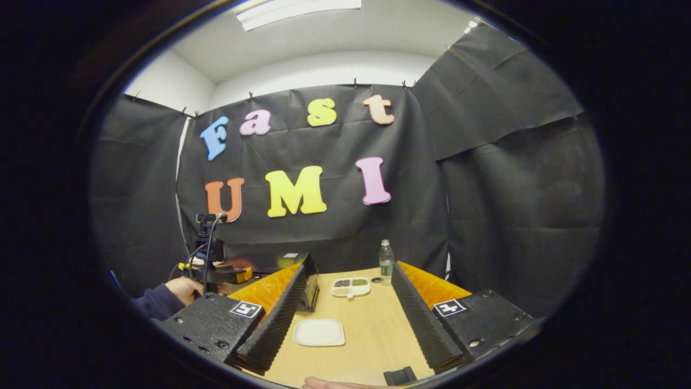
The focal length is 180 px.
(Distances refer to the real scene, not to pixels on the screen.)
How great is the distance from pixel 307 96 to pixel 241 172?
32.92 inches

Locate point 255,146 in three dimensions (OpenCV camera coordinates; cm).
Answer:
(-63.0, -40.4, 105.1)

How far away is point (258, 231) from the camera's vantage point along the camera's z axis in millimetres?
965

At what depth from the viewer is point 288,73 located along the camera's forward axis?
139.9cm

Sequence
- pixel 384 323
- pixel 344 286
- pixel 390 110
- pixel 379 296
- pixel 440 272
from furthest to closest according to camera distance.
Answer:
pixel 390 110 → pixel 440 272 → pixel 344 286 → pixel 379 296 → pixel 384 323

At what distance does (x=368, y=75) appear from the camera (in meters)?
1.29

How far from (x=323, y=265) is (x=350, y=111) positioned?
1.20 meters

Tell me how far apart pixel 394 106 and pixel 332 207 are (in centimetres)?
98.7

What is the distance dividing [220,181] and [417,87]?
5.714 ft

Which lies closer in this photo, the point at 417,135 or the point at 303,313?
the point at 303,313

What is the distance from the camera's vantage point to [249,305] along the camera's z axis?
0.07 metres

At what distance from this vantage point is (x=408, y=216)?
1004mm

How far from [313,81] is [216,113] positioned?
982 mm

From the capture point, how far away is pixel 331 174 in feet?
3.48

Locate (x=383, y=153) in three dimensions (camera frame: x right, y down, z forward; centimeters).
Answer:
(23.1, -32.0, 105.4)

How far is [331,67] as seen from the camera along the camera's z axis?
1.44 m

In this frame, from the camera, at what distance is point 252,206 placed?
98.7 centimetres

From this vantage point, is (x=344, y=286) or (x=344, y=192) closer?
(x=344, y=286)

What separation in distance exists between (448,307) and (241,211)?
1163 mm

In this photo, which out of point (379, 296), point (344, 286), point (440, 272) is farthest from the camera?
point (440, 272)

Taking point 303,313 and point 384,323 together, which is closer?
point 384,323

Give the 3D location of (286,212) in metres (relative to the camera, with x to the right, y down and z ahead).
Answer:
(-0.360, 0.095, 1.009)

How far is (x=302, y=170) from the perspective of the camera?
1.06m
